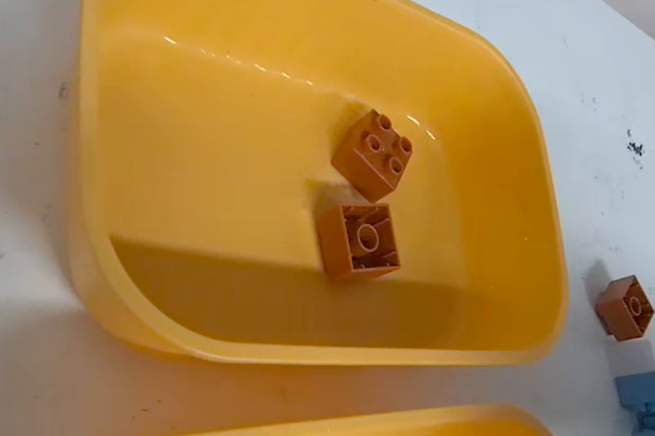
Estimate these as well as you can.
(1) Jaw opening for the small brown lego @ x=373, y=152?
Solution: 3.6 centimetres
(2) Let me know the depth of the small brown lego @ x=373, y=152.
Solution: 32.1 centimetres
